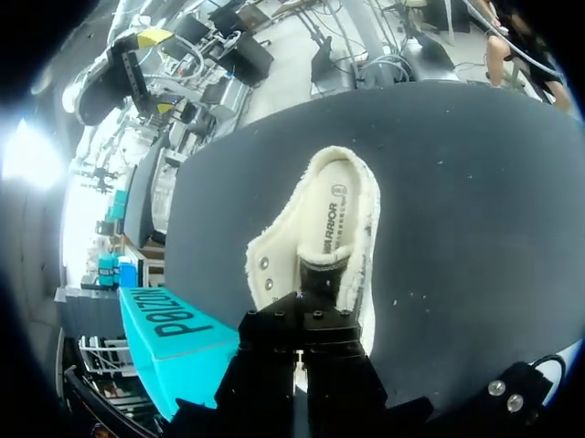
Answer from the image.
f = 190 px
Input: Please report the distance between the lens and the spot at pixel column 368, row 213. Tell me briefly.
Output: 0.141 metres.
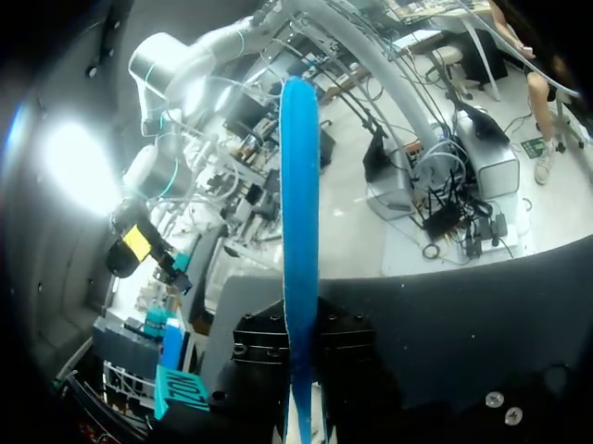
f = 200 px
Input: Please report the distance between the lens and the blue underside @ column 298, row 185. Tell me briefly.
Output: 0.061 metres.
